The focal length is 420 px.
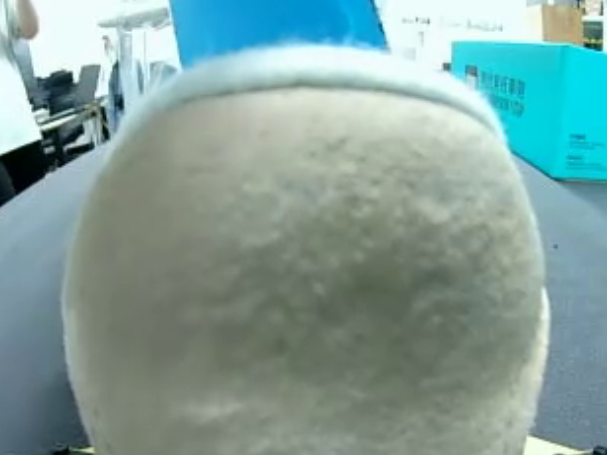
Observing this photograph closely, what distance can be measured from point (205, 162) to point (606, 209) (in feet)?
1.196

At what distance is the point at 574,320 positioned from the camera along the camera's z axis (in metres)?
0.169

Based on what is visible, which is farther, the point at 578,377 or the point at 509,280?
the point at 578,377

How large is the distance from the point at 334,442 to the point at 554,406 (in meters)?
0.128

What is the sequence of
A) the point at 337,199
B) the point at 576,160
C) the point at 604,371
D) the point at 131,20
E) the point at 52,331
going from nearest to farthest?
the point at 337,199
the point at 604,371
the point at 52,331
the point at 576,160
the point at 131,20

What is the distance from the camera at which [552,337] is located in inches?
6.31

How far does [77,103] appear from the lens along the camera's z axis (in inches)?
79.63

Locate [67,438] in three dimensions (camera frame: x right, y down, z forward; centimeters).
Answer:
(-9.5, 7.9, 12.8)

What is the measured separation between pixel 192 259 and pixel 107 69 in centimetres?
247.7

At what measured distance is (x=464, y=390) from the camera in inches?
1.87

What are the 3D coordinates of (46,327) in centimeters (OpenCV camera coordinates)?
(-14.8, 5.2, 19.9)

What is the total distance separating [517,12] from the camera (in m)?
3.654

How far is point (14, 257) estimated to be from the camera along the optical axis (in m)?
0.295

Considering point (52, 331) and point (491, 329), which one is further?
point (52, 331)

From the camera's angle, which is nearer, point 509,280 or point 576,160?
point 509,280

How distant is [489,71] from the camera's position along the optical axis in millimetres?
493

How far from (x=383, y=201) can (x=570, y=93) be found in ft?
1.283

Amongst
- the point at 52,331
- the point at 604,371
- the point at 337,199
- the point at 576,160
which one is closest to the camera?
the point at 337,199

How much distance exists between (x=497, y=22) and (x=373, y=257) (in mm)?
4637

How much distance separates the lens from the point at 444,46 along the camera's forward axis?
3.635 m

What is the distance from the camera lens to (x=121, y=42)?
179.0 centimetres

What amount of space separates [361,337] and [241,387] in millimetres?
15

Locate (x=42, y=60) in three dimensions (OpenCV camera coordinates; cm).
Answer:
(-244.4, -164.1, 310.4)
